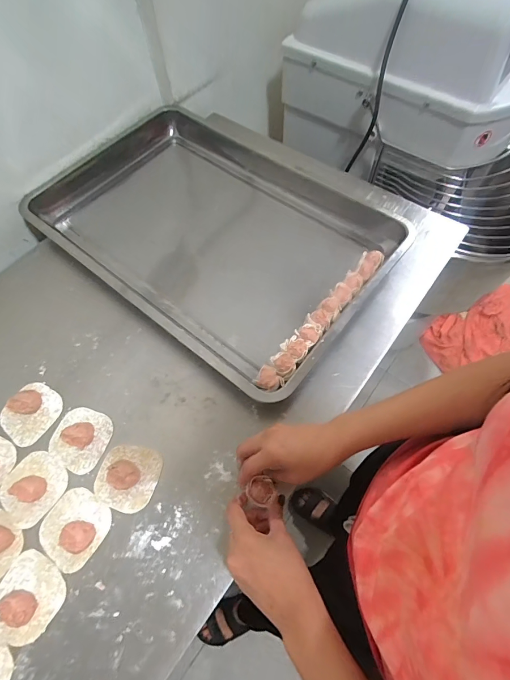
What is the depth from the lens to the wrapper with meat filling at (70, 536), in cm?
41.9
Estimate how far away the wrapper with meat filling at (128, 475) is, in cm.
44.1
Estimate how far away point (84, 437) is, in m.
0.453
